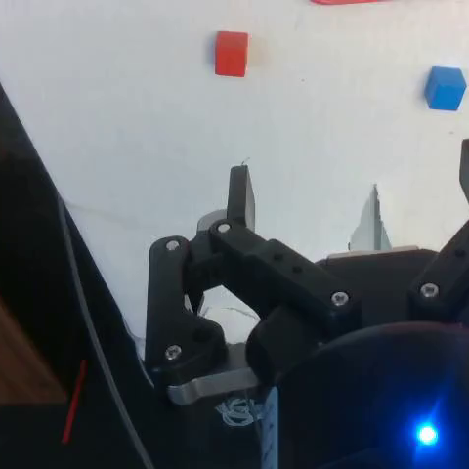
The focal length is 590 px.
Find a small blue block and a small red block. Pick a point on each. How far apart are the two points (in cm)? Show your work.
Small blue block: pixel (446, 87), depth ≈ 56.8 cm
Small red block: pixel (233, 54), depth ≈ 54.8 cm
Difference in the image plane ≈ 20.3 cm
Depth difference = 56.8 − 54.8 = 2.0 cm
Straight-line distance = √(difference in the image plane² + depth difference²) = √(20.3² + 2.0²) = 20.4 cm
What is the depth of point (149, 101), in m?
0.62
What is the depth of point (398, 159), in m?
0.66
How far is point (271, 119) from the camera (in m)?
0.63
